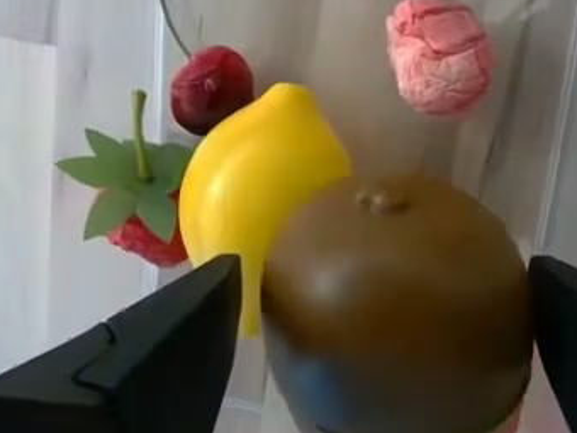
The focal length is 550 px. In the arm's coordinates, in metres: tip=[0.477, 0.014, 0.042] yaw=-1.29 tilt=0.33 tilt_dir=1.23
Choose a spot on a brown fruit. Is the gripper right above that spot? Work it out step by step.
Brown fruit: pixel (392, 294)
Spot straight below the gripper: (397, 284)
Error right in the picture: about 0.003 m
Error up in the picture: about 0.006 m
Picture right, in the arm's axes = (cos(yaw), sin(yaw)) = (cos(-1.29), sin(-1.29)) = (0.277, -0.961)
Picture up, in the arm's axes = (-sin(yaw), cos(yaw)) = (0.961, 0.277)
Move = error right * picture right + error up * picture up = 0.003 * (0.277, -0.961) + 0.006 * (0.961, 0.277) = (0.007, -0.001) m
Goal = tip + move = (0.477, 0.014) + (0.007, -0.001) = (0.484, 0.013) m
Length of the move = sqrt(0.007^2 + (-0.001)^2) = 0.007 m
Lined up (within 0.02 m)? 0.007 < 0.02, so yes
